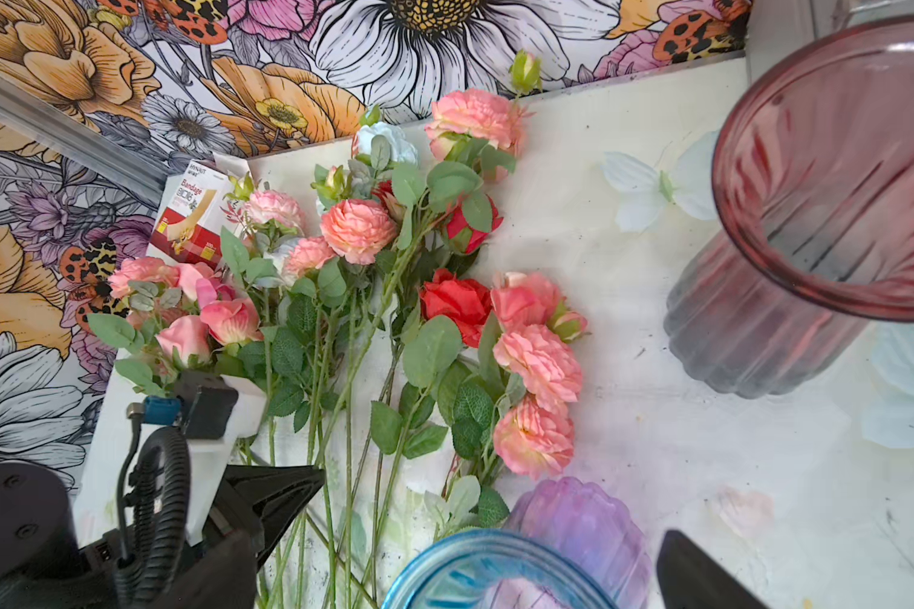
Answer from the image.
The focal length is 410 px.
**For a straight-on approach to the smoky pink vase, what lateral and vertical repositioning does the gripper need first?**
16.1 cm right and 6.5 cm up.

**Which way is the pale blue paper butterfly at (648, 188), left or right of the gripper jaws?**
Right.

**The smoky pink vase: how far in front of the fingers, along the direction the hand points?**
10.0 cm.

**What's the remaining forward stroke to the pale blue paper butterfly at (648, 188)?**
32.7 cm.

